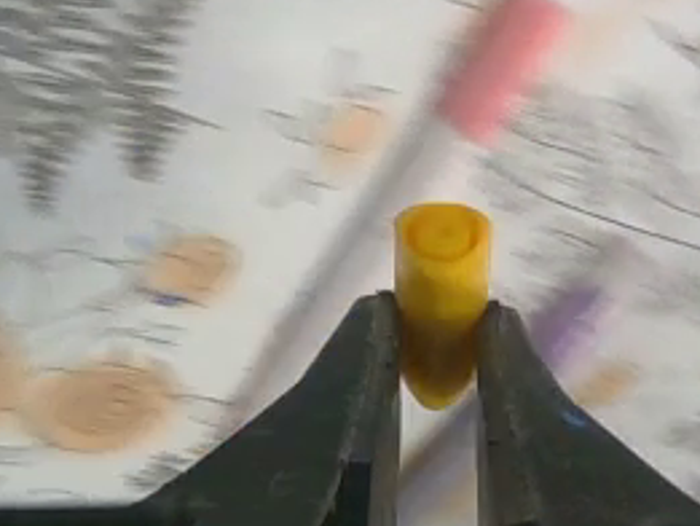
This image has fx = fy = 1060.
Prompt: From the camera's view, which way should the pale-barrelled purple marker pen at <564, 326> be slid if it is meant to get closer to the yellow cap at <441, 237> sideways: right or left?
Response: left

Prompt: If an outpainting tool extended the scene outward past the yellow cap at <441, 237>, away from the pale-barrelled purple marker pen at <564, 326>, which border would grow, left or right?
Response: left

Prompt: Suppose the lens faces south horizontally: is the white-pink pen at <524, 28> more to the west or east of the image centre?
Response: west

